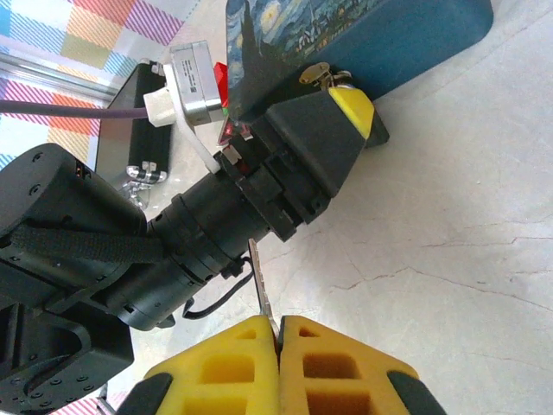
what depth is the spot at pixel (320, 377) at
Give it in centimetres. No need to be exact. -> 7 centimetres
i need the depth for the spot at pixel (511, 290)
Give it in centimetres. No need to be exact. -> 17 centimetres
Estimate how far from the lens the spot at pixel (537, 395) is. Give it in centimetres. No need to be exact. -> 16 centimetres
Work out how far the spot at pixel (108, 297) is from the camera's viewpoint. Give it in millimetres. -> 193 millimetres
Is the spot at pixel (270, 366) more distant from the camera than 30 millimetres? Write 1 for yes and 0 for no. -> 1
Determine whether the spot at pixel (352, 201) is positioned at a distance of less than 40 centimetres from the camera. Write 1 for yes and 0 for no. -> 1
